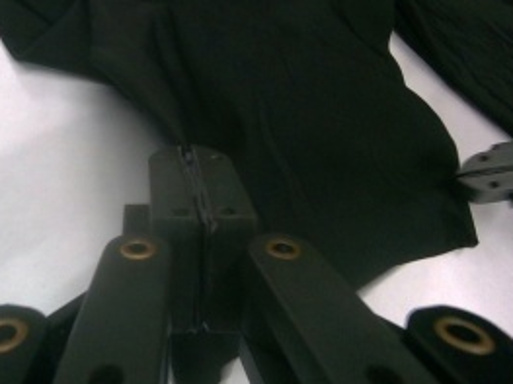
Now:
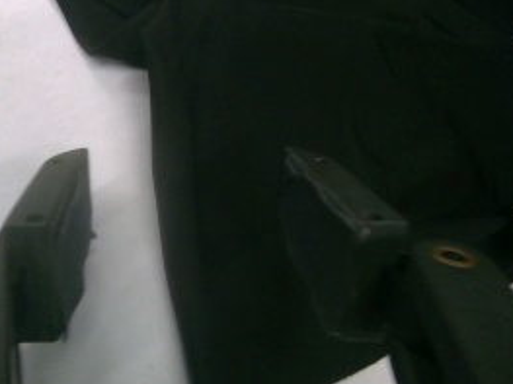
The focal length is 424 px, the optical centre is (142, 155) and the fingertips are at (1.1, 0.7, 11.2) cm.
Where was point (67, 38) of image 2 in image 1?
out of view
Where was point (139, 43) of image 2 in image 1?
[64, 49]
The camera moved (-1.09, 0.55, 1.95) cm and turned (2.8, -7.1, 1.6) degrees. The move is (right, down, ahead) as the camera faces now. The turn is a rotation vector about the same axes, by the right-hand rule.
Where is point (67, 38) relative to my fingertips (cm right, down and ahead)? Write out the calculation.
Match in image 1: out of view, so can't triangulate
Depth by eye ≈ 14.1 cm
Right of the camera = (x − centre x) × depth / focal length = (67 − 142) × 14.1 / 424 = -2.5 cm
Down from the camera = (y − centre y) × depth / focal length = (38 − 155) × 14.1 / 424 = -3.9 cm
From the fingertips = (right, down, depth) − fingertips = (-2.5, -3.9, 14.1) − (1.1, 0.7, 11.2) = (-3.6, -4.6, 2.9) cm
Between the fingers? no
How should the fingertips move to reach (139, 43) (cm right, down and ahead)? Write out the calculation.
Match in image 1: (64, 49)
Lens distortion: small
With the camera's turn undone = (64, 49) rotated by (-2.8, 7.1, -1.6) degrees = (115, 74)
Disparity in y = 74 − 43 = 31 px
Pixels from centre = 74 − 155 = -81 px
Depth = (focal length × move down − pixels from centre × move ahead) / disparity = (424 × 0.55 − (-81) × 1.95) / 31 = (233.2 − (-157.95)) / 31 = 391.15 / 31 = 12.6 cm
Right of the camera = (x − centre x) × depth / focal length = (139 − 142) × 12.6 / 424 = -0.1 cm
Down from the camera = (y − centre y) × depth / focal length = (43 − 155) × 12.6 / 424 = -3.3 cm
From the fingertips = (right, down, depth) − fingertips = (-0.1, -3.3, 12.6) − (1.1, 0.7, 11.2) = (-1.2, -4.0, 1.4) cm
Between the fingers? no
